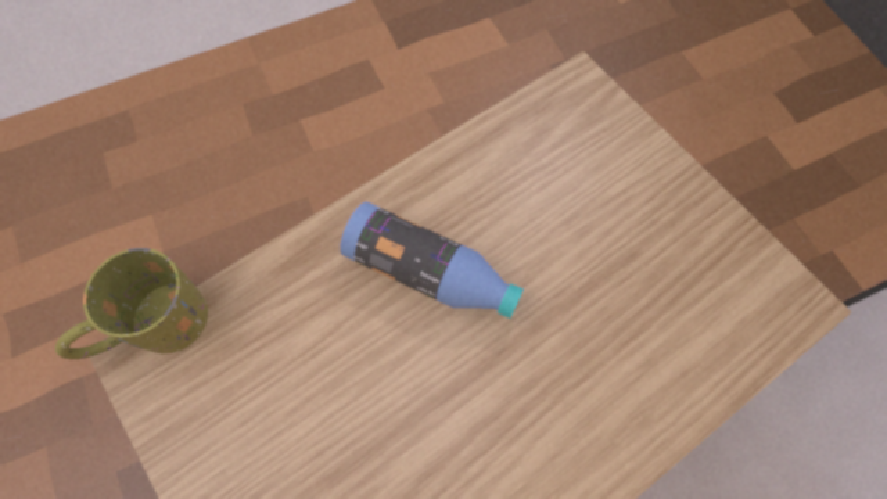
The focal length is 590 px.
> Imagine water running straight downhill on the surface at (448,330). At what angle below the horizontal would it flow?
0 deg
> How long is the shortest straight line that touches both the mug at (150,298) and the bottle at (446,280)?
131 mm
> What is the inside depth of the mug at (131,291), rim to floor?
73 mm
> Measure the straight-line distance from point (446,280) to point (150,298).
282 mm
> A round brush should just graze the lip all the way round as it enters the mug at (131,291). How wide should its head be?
72 mm
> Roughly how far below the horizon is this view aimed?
67 deg
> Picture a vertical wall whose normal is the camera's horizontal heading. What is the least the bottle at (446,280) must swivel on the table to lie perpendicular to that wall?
64 deg
